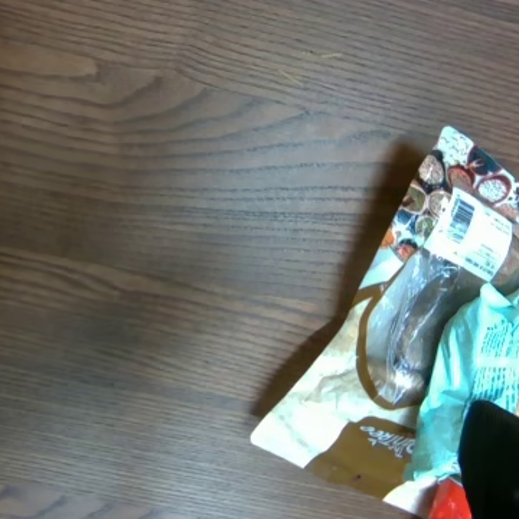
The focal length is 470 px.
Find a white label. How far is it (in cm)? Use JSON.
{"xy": [470, 237], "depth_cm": 26.8}
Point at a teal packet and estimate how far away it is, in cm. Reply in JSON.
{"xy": [489, 332], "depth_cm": 26.3}
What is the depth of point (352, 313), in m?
0.28
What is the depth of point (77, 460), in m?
0.32
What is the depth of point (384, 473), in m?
0.30
